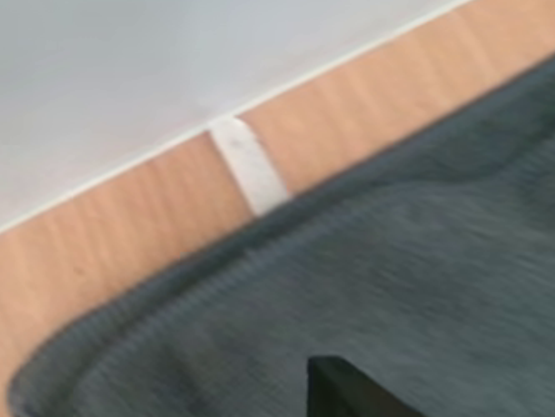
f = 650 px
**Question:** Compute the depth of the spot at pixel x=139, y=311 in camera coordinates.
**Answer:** 16.7 centimetres or so.

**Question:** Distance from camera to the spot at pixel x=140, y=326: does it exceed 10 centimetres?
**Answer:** Yes

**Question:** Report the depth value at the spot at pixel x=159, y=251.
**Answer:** Looks like 17.6 centimetres.

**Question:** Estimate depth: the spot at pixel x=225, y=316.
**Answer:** Roughly 16.9 centimetres from the viewpoint.

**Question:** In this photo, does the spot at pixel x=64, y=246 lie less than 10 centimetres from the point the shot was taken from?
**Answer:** No

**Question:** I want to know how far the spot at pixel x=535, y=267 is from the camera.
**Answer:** 17.5 centimetres, roughly.

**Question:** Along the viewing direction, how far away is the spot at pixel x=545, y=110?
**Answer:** Maybe 18.6 centimetres.

